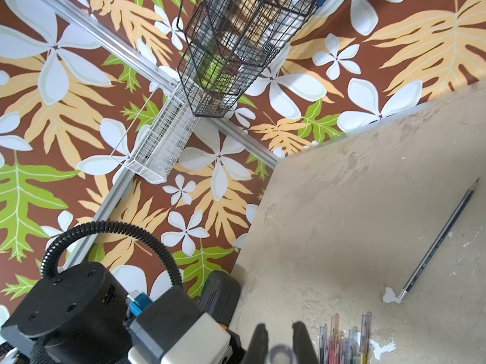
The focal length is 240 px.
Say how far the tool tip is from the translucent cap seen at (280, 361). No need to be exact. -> Approx. 3 centimetres.
